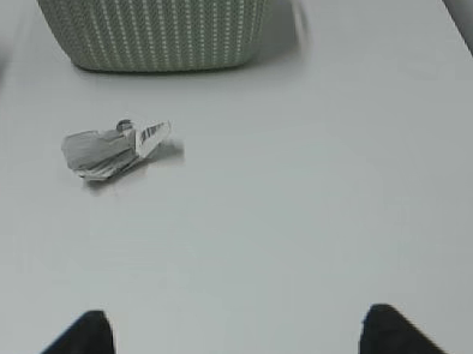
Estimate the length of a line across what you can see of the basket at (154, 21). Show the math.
Physical span ≈ 16.8 cm
Edges: (46, 19), (264, 19)
Apparent span = 264 − 46 = 218 px
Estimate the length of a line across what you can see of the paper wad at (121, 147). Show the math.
Physical span ≈ 7.6 cm
Edges: (67, 164), (168, 134)
Apparent span = √((168 − 67)² + (164 − 134)²) = 105 px
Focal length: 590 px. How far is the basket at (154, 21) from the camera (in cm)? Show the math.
Depth = focal length × physical span / apparent span = 590 × 16.8 / 218 = 45.5 cm
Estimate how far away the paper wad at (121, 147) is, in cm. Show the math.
Depth = focal length × physical span / apparent span = 590 × 7.6 / 105 = 42.7 cm
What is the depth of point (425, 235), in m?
0.402
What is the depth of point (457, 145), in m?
0.454
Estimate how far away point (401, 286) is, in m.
0.378
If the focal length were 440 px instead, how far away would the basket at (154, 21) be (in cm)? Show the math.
Depth = focal length × physical span / apparent span = 440 × 16.8 / 218 = 33.9 cm
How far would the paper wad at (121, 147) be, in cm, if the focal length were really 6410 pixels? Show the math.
Depth = focal length × physical span / apparent span = 6410 × 7.6 / 105 = 464.0 cm
